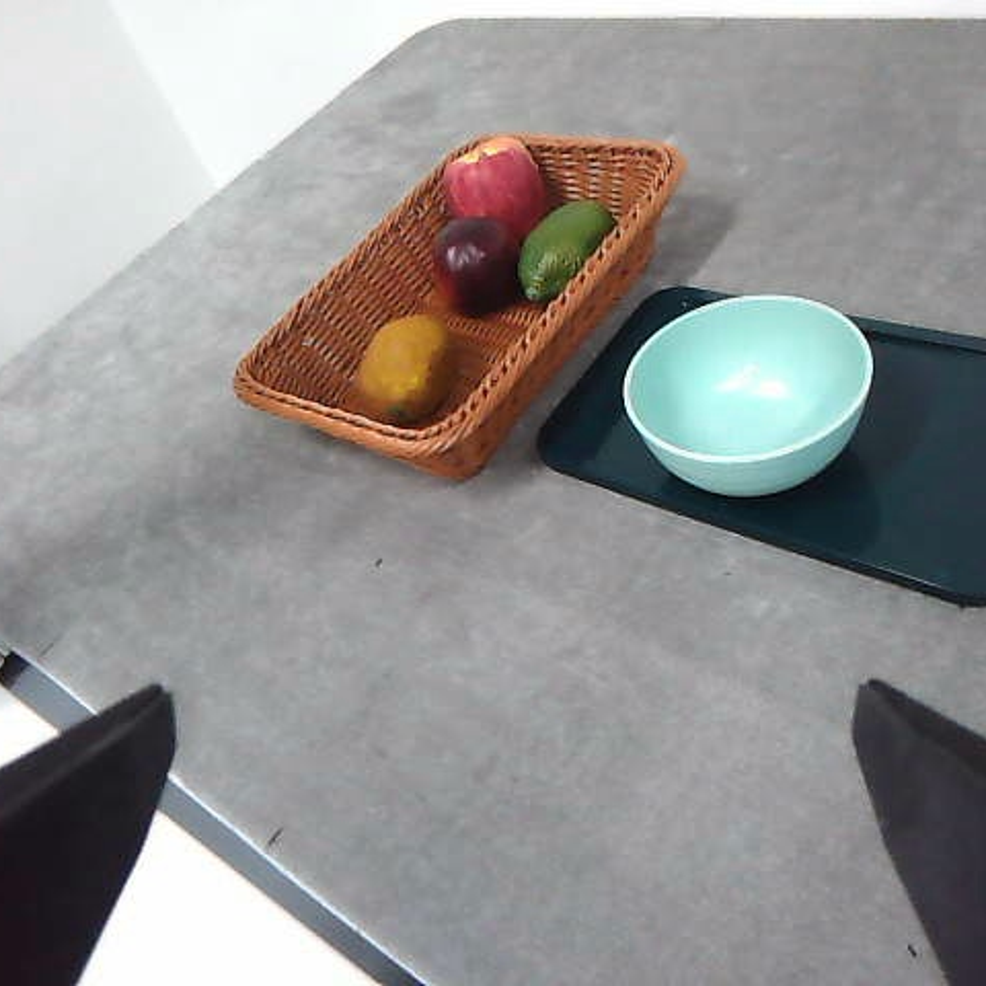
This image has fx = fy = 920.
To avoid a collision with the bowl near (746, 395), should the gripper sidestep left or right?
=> Left.
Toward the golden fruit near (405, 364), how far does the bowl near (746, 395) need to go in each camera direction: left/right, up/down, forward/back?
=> 19.1cm left, 2.2cm up, 3.9cm forward.
